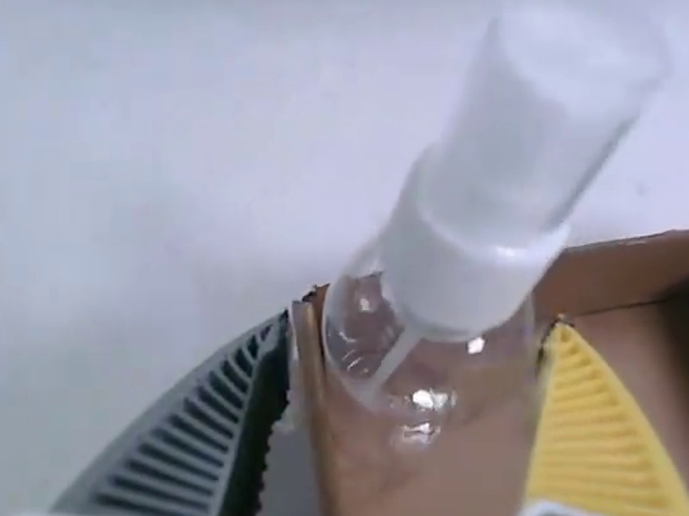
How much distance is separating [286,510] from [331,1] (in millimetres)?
182

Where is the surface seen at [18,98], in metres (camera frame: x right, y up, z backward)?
(-0.114, 0.056, -0.199)

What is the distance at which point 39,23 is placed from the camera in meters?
0.210

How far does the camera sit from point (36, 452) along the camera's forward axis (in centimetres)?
16.2

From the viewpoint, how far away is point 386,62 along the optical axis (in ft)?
0.723

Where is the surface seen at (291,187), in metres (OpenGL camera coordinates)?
(-0.018, 0.024, -0.198)

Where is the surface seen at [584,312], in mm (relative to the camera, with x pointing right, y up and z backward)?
(73, -16, -183)

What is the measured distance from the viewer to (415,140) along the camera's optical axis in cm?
20.9

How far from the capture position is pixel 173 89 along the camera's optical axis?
207 mm

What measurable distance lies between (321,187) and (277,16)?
7.5 cm

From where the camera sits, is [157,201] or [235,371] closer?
[235,371]

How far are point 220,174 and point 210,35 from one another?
0.193 feet

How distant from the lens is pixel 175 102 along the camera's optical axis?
0.205 metres

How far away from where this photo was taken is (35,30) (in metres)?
0.209

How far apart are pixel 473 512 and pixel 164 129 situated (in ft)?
0.506

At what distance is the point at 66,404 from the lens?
0.167 m

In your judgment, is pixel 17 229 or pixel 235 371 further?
pixel 17 229

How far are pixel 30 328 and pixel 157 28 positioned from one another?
0.385 feet

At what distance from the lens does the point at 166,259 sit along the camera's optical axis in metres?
0.186

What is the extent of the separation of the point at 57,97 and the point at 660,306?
8.42 inches
